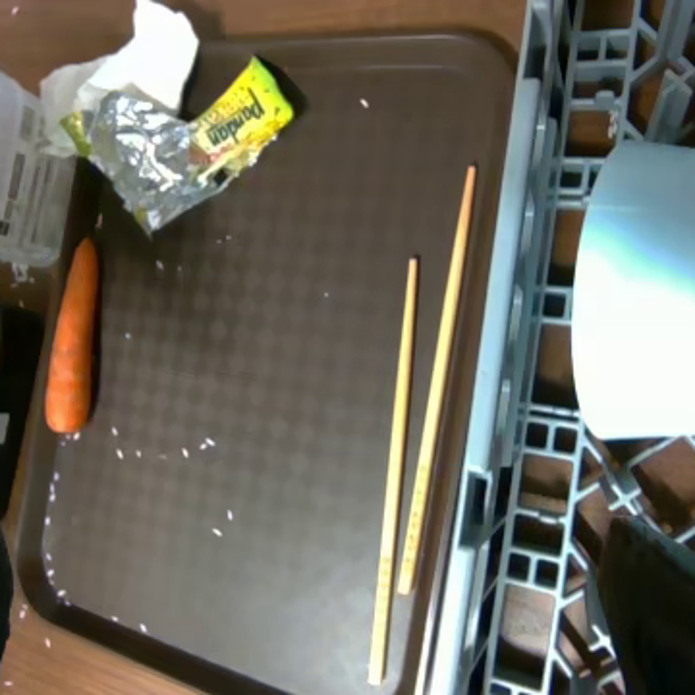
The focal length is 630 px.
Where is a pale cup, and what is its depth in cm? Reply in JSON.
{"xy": [674, 290], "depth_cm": 19.5}
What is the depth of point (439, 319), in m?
0.351
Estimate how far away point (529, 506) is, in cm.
32.6
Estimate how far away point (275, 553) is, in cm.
38.1
